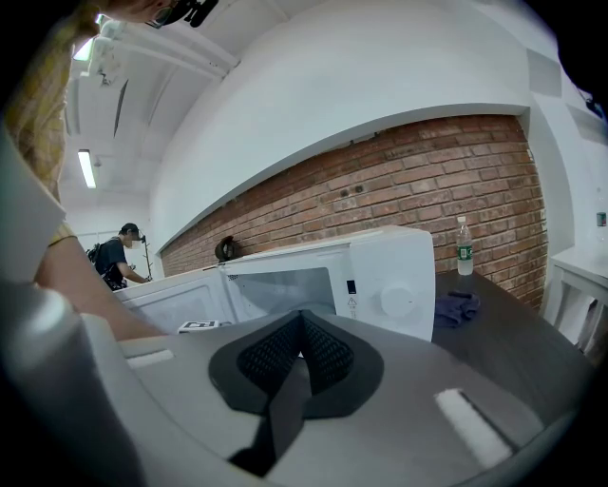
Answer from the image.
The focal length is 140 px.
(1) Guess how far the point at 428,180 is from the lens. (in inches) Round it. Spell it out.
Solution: Nineteen inches
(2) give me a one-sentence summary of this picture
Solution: A wide-angle gripper view of a white appliance with its door open on a dark table, with a bottle and a blue cloth beside it, a brick wall behind and people in the room.
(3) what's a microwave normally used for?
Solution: It's used to heat up food and drinks.
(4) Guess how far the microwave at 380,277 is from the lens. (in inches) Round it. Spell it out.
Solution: Six inches
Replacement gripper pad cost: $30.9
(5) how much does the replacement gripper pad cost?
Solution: $30.9
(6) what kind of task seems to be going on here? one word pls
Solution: Manipulation
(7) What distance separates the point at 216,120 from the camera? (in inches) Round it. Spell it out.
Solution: Thirty-five inches
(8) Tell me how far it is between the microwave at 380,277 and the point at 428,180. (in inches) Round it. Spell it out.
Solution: Twenty-five inches
